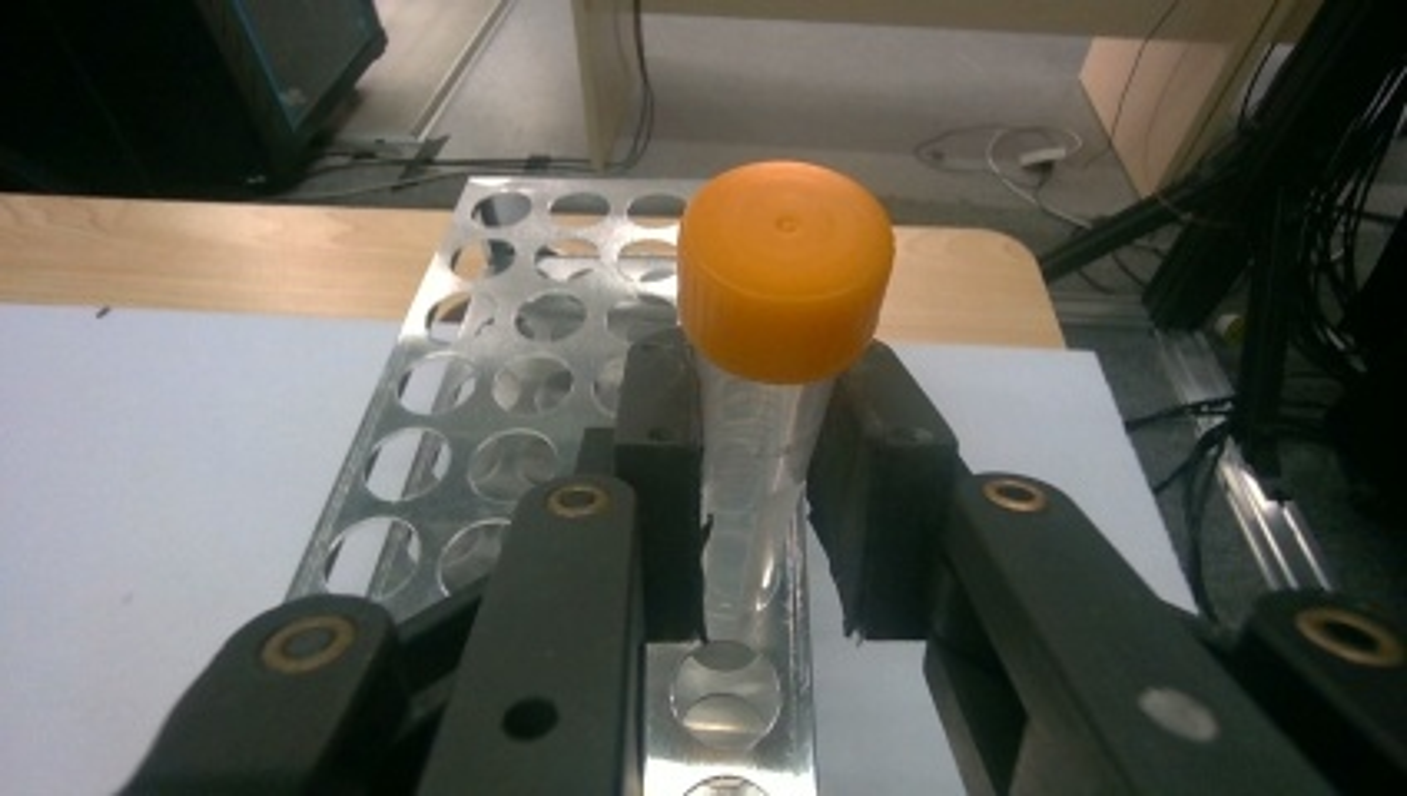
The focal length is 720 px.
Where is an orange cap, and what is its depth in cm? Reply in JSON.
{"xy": [784, 223], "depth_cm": 6.3}
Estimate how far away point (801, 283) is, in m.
0.061
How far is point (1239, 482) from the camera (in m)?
1.037
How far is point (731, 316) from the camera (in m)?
0.063
